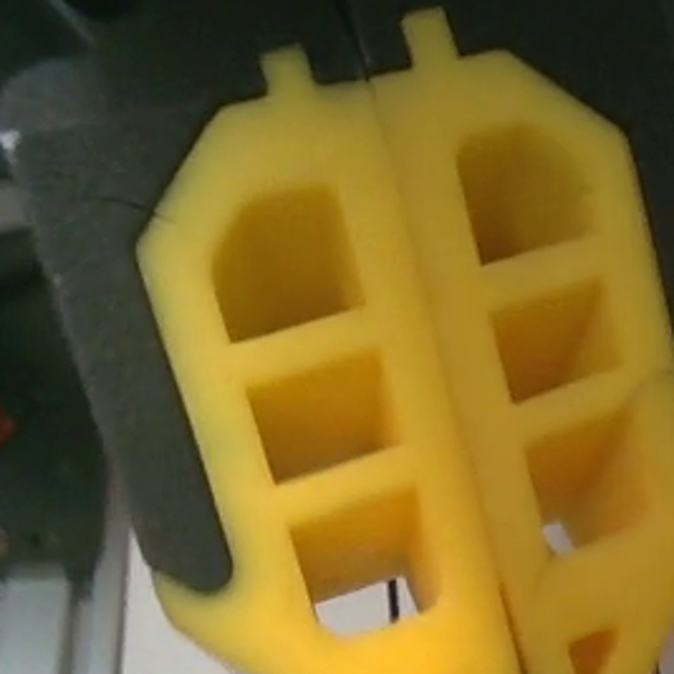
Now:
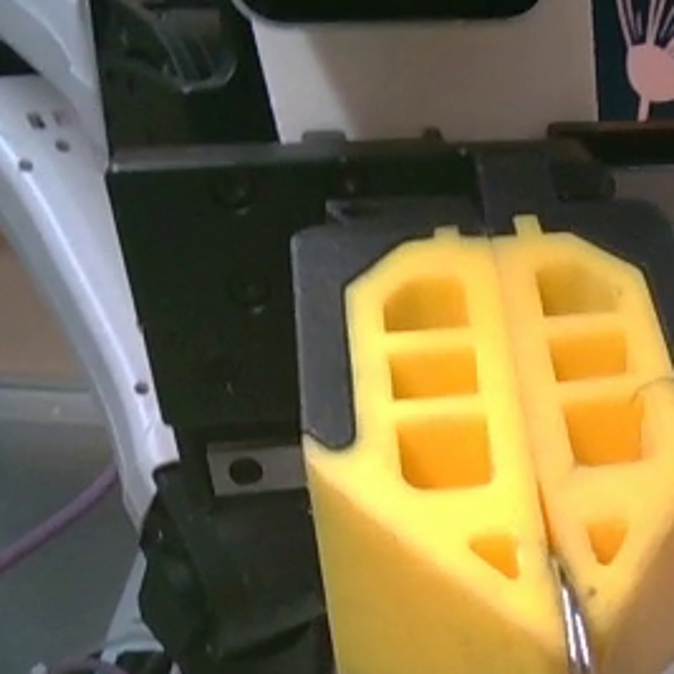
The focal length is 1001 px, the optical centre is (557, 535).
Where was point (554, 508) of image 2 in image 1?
moved
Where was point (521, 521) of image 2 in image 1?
moved
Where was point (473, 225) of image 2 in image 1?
moved
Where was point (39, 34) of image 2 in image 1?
out of view
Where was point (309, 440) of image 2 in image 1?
moved
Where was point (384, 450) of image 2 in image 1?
moved
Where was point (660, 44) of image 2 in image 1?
out of view
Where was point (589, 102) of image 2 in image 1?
out of view
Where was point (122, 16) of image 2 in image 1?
out of view
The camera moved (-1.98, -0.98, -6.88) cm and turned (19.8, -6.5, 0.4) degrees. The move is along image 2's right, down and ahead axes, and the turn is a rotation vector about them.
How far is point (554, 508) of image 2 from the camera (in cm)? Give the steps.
In image 1: it moved, so can't triangulate
Depth by eye ~ 10.9 cm
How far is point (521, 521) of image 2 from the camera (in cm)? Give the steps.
In image 1: it moved, so can't triangulate
Depth by eye ~ 10.7 cm
